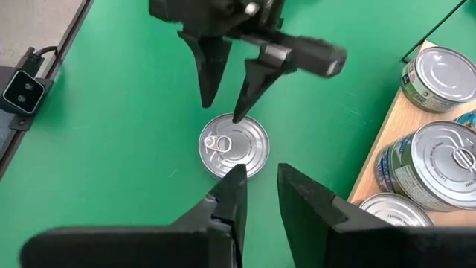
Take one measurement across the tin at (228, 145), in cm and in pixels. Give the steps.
Actual size ≈ 8.4 cm
Edges: (198, 146), (269, 144)
Size in the image = sqrt((269 - 198)^2 + (146 - 144)^2) = 71 px
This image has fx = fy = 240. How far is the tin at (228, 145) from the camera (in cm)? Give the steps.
Distance from the camera = focal length * actual size / size in the image = 240 * 8.4 / 71 = 28.4 cm
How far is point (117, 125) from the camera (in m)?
0.33
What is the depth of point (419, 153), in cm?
23.2
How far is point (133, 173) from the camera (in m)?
0.30
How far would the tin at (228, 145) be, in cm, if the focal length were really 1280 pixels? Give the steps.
Distance from the camera = focal length * actual size / size in the image = 1280 * 8.4 / 71 = 151.4 cm
